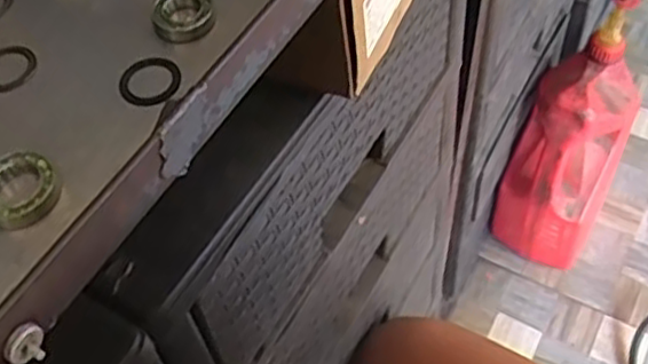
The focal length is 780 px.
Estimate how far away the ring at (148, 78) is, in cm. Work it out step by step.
Opposite edges: (118, 82), (180, 82)
Actual size ≈ 2.4 cm
Size in the image = 180 - 118 = 62 px
Distance = focal length · actual size / size in the image = 780 · 2.4 / 62 = 30.2 cm
